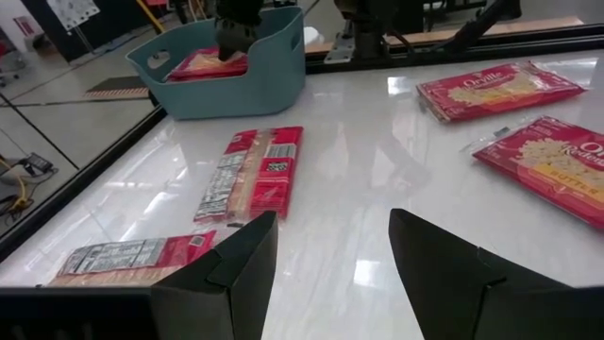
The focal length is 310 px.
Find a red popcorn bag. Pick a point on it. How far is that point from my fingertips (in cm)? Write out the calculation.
Where the fingertips would meet: pixel (332, 226), depth ≈ 11.0 cm
Red popcorn bag: pixel (512, 86), depth ≈ 38.7 cm
Ahead = object depth - fingertip depth = 38.7 - 11.0 = 27.7 cm
Right of the fingertips ≈ 25.6 cm
Down from the fingertips ≈ -13.0 cm
Total distance = √(ahead² + right² + down²) = √(27.7² + 25.6² + (-13.0)²) = 39.9 cm
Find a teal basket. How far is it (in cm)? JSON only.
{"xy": [257, 93], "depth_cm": 45.2}
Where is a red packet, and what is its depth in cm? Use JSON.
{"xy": [248, 190], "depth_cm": 33.2}
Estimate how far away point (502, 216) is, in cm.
25.8
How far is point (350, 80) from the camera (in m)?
0.527
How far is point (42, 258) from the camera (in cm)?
33.2
